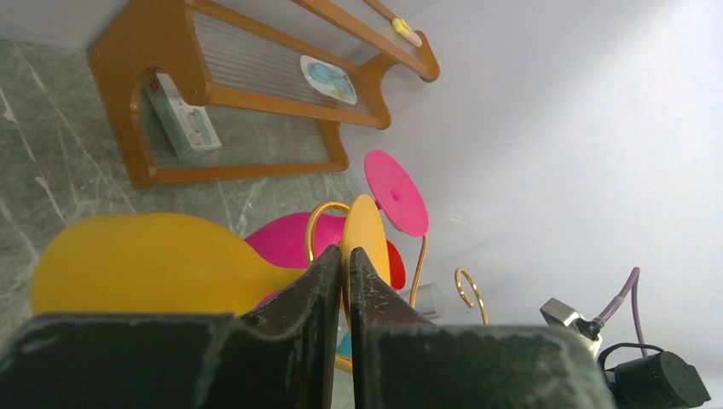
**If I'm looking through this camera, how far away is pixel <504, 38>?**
72.9 cm

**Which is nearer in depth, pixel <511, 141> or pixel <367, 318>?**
pixel <367, 318>

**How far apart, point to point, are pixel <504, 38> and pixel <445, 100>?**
16.2 cm

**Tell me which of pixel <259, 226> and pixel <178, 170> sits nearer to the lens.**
pixel <178, 170>

